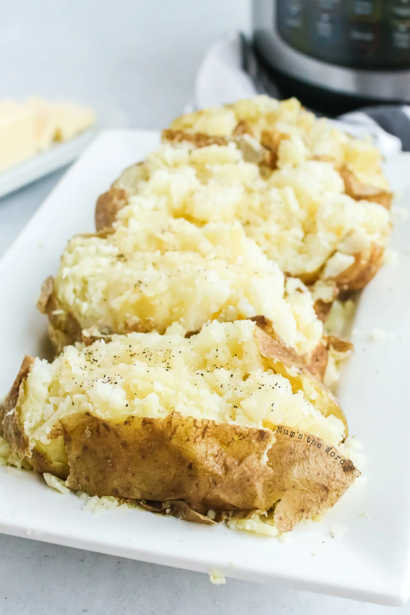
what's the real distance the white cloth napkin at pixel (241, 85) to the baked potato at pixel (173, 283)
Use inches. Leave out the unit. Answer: 11.3
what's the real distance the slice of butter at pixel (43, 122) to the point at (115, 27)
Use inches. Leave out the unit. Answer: 11.2
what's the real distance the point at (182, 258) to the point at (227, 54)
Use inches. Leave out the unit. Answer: 11.8
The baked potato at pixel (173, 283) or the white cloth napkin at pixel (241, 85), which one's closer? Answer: baked potato
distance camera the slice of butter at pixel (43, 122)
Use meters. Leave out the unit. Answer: 0.626
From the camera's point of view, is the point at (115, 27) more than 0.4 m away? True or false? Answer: True
